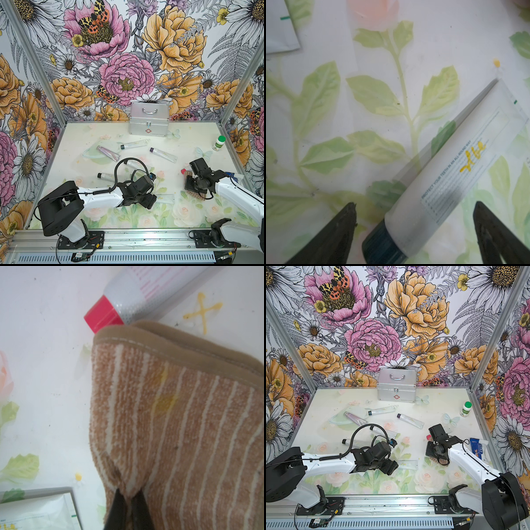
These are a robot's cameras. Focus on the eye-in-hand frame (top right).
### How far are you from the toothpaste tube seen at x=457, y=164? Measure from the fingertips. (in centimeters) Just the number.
4.7

